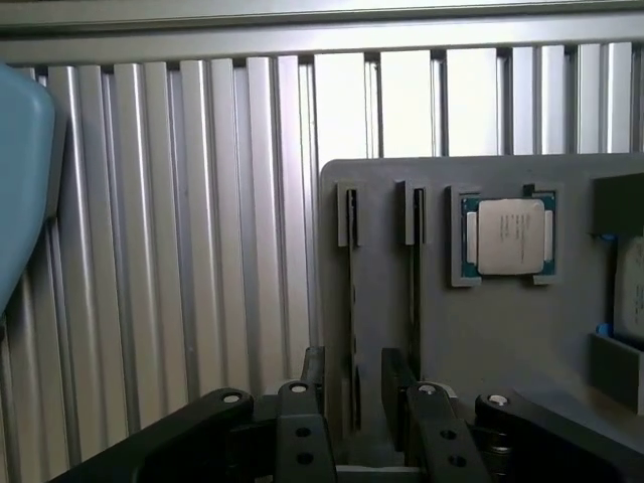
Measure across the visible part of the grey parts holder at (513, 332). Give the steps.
Real size ≈ 17.3 cm
Edges: (323, 313), (608, 306)
Size in the image = √((608 − 323)² + (313 − 306)²) = 285 px
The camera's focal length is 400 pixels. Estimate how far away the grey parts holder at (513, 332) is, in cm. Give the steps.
Distance from the camera = focal length × real size / size in the image = 400 × 17.3 / 285 = 24.3 cm
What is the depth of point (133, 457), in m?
0.076
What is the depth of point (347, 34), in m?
0.239
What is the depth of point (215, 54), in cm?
24.1
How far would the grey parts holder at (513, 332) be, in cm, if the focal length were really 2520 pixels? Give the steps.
Distance from the camera = focal length × real size / size in the image = 2520 × 17.3 / 285 = 153.0 cm
